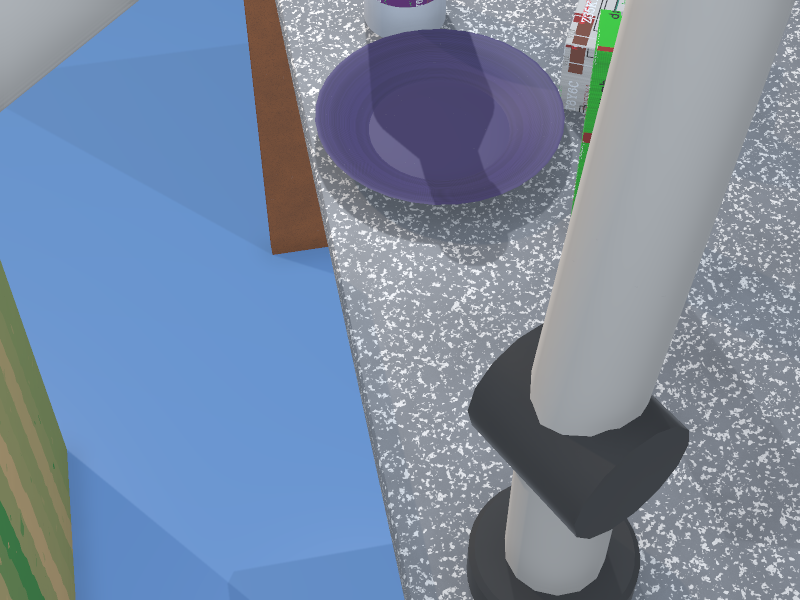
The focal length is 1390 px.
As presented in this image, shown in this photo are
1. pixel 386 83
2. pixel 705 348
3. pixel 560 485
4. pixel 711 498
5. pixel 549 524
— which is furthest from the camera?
pixel 386 83

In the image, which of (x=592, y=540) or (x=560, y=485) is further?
(x=592, y=540)

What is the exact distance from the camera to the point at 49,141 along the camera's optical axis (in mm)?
2349

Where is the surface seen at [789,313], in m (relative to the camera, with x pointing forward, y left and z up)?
(1.079, -0.302, -0.010)

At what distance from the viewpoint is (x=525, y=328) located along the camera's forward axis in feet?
3.509

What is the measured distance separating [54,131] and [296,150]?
1.828 ft

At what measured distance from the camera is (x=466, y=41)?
1242 millimetres

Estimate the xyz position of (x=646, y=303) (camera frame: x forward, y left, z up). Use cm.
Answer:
(67.1, -11.9, -0.2)

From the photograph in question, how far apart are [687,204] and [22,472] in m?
1.120

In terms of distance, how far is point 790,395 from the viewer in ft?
3.384

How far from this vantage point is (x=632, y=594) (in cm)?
91.1

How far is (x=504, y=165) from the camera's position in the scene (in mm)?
1164

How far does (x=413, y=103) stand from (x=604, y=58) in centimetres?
27.9

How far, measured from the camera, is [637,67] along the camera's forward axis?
0.582m

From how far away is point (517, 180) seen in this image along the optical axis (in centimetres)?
113.5

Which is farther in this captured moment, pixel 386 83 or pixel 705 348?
pixel 386 83

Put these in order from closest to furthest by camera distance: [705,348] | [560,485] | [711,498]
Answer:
[560,485] → [711,498] → [705,348]

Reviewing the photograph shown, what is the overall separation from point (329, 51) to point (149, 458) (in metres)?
0.881

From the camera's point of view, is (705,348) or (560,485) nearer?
(560,485)

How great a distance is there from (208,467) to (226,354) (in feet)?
0.643

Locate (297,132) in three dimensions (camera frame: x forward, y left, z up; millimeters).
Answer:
(1997, 147, 240)

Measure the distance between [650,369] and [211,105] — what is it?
5.853ft

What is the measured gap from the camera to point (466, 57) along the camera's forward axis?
4.064ft
